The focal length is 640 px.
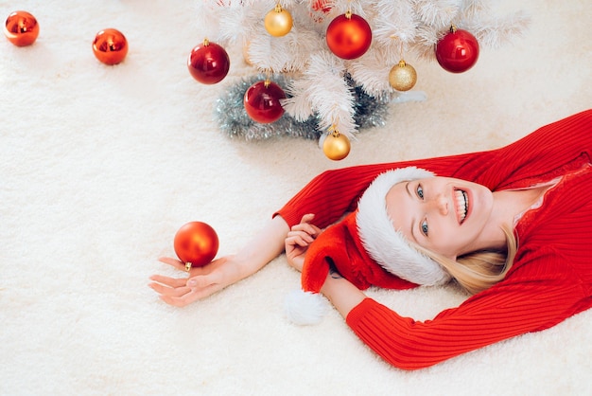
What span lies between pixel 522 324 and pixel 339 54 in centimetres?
67

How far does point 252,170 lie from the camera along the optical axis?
1637mm

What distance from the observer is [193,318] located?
1312 mm

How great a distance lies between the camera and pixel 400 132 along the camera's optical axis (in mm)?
1736

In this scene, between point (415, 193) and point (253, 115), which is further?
point (253, 115)

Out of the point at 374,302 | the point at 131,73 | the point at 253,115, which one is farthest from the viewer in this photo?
the point at 131,73

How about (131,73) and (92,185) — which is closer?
(92,185)

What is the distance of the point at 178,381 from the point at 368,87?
783 millimetres

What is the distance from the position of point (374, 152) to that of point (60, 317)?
2.83 feet

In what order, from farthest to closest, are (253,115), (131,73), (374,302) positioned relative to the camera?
(131,73)
(253,115)
(374,302)

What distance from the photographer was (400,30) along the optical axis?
1399mm

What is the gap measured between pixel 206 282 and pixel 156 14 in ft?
3.52

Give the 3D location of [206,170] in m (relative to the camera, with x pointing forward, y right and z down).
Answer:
(1.63, -0.23, -0.07)

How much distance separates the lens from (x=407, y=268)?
1.29 m

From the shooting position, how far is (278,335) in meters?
1.29

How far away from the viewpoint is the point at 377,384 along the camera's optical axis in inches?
47.8

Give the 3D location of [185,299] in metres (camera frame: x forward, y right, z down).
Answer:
(1.31, -0.23, 0.21)

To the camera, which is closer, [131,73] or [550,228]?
[550,228]

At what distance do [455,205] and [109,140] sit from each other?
0.90 m

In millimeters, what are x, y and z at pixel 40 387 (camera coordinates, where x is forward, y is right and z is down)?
(1204, -479, 353)

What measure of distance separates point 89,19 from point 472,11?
1.19 meters

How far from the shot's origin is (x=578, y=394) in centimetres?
120

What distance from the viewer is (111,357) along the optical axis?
4.08ft
